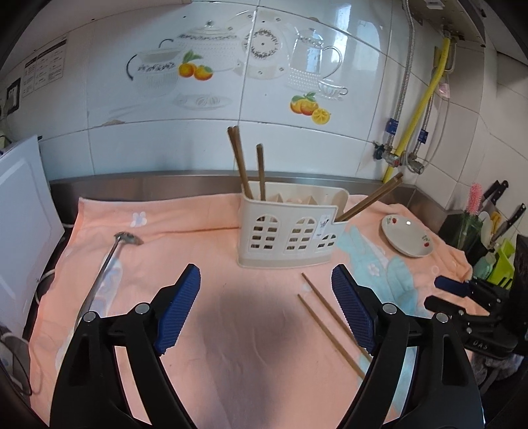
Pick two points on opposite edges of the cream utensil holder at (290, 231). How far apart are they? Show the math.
Actual size: about 15.4 cm
Edges: (290, 267), (295, 183)
Size in the image = sqrt((295 - 290)^2 + (267 - 183)^2) = 84 px
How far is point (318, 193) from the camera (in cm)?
36.5
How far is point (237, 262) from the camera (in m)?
0.364
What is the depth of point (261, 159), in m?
0.225
